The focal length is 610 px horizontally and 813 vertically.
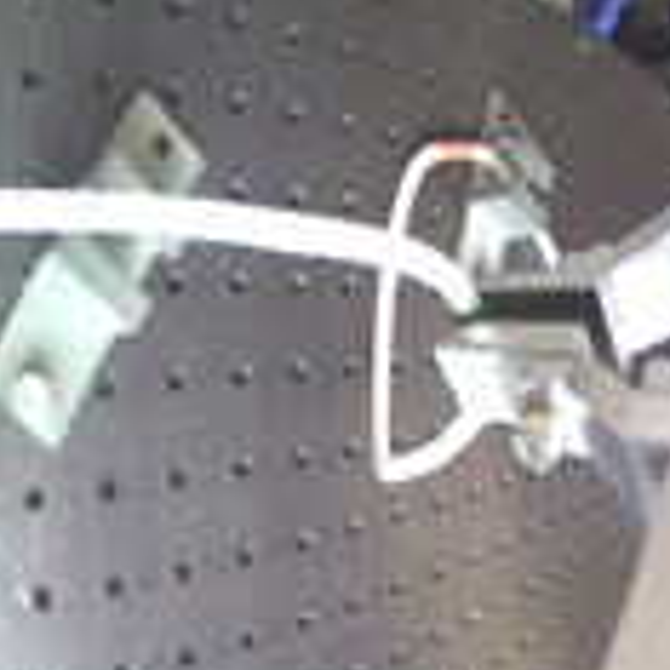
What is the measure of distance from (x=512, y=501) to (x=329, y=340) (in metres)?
0.132

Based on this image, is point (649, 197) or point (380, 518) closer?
point (380, 518)

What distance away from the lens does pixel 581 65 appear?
1.176ft

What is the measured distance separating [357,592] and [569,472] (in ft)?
0.526

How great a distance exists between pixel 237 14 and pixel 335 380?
0.113 meters

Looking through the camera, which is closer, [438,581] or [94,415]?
[94,415]

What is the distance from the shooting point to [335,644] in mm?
236

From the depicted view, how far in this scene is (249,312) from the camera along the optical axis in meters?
0.217

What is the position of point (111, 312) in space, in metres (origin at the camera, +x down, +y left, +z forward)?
(-0.005, 0.062, 0.161)

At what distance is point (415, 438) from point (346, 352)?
0.047 m

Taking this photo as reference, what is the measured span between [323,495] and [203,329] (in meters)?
0.069

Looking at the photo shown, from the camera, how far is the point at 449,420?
276mm

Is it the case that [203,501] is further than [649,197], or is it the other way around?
[649,197]

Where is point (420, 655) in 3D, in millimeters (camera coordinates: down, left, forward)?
(111, -39, 264)

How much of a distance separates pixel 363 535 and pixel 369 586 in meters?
0.018

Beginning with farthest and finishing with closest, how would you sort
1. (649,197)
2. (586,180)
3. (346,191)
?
1. (649,197)
2. (586,180)
3. (346,191)

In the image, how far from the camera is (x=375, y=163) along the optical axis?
0.831ft

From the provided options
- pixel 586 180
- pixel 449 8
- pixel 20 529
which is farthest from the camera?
pixel 586 180

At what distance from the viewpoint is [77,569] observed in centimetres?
17.7

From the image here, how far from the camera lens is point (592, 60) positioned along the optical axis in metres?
0.368

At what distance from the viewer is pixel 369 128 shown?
0.252m

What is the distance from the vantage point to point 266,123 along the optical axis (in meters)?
0.222

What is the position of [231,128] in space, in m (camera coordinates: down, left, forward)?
(-0.056, 0.037, 0.213)
